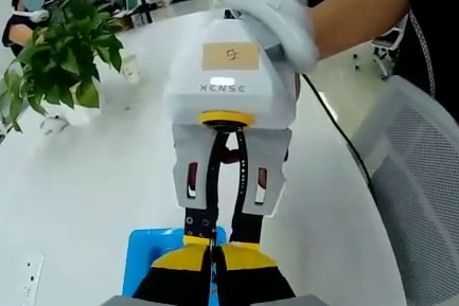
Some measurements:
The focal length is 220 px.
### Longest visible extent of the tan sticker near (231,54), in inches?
1.0 inches

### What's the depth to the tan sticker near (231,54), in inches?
3.7 inches

